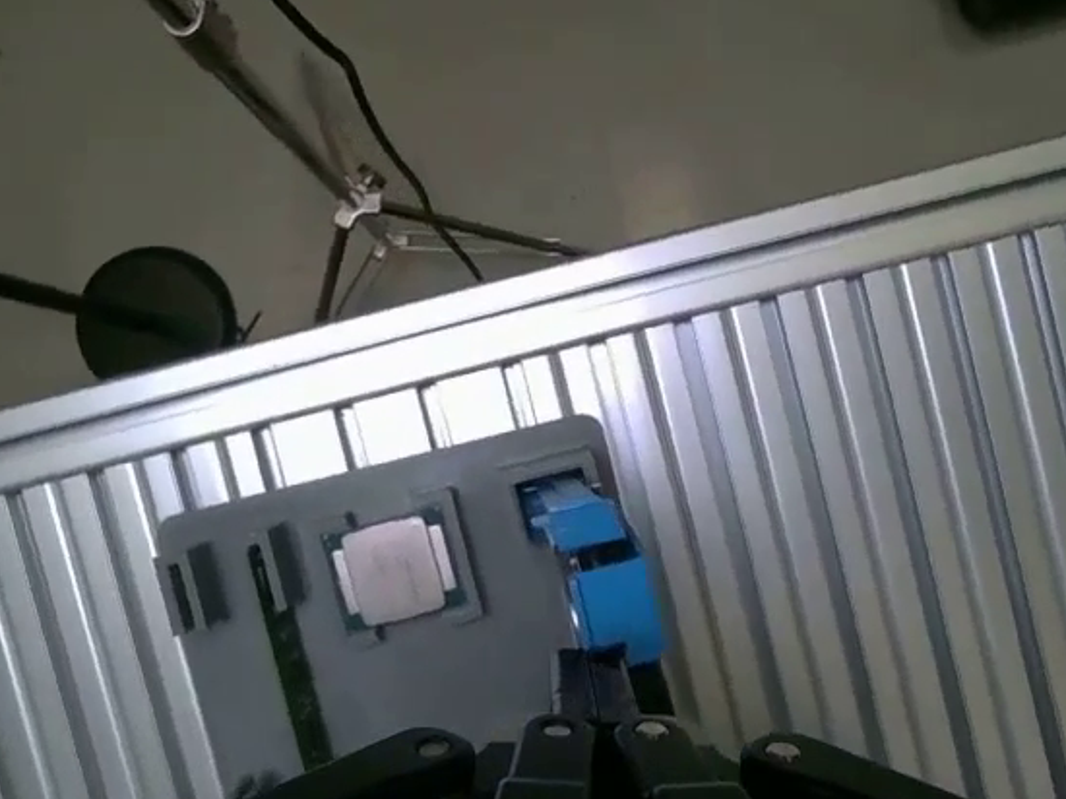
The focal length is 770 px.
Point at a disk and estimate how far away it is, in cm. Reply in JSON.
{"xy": [599, 580], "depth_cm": 19.1}
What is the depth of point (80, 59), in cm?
116.3
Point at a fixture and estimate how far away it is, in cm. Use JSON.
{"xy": [501, 462], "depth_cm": 34.1}
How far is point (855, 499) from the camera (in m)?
0.35
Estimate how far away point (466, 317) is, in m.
0.35
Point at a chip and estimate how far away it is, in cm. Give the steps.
Position in the image: (394, 565)
Edge pixels: (340, 590), (451, 557)
Span in pixels = √((451 - 340)² + (590 - 557)²) = 116 px
Real span ≈ 5.0 cm
Distance = focal length × real span / span in pixels = 770 × 5.0 / 116 = 33.2 cm
